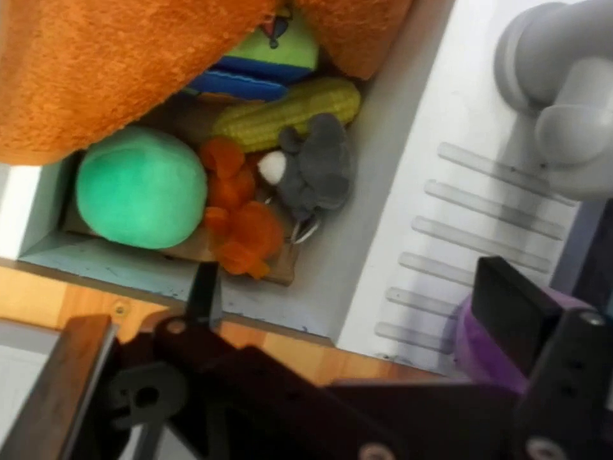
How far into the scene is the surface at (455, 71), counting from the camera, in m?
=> Looks like 0.192 metres.
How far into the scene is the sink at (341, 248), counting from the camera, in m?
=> Looks like 0.218 metres.
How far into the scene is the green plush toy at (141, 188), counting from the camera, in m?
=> Looks like 0.223 metres.
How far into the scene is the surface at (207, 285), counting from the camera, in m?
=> Looks like 0.135 metres.
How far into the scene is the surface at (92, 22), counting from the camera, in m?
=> Looks like 0.168 metres.
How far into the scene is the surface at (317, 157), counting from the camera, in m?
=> Looks like 0.229 metres.
